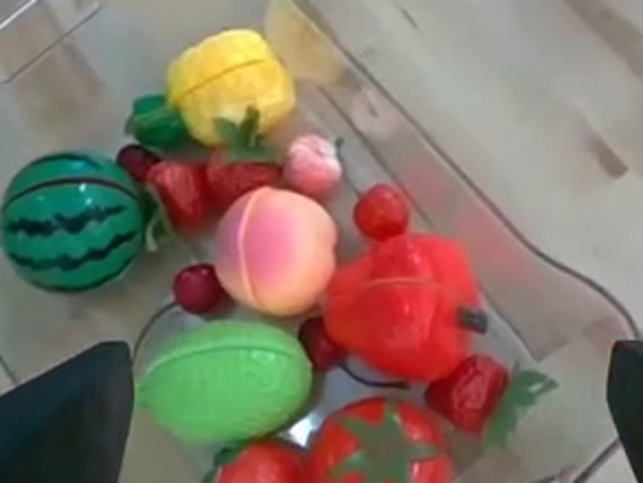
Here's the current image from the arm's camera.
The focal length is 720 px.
**Question:** If the wrist rolled 180 degrees so the camera is upside down, would the green fruit @ <222, 380> show up to the right or left of the striped melon @ <69, 222>?
**Answer:** left

**Question:** Of the two upright gridlines in a rule-of-thirds overlay, which one, left or right, is closer to the green fruit @ <222, 380>?
**Answer:** left

**Question:** If tape were laid horizontally from the left edge of the picture, which would it reach only using more tape, the tomato @ <376, 468> or the striped melon @ <69, 222>?
**Answer:** the tomato

**Question:** Which of the yellow fruit @ <229, 84> or the tomato @ <376, 468> would a right-to-left scan of the image pass over first?
**Answer:** the tomato

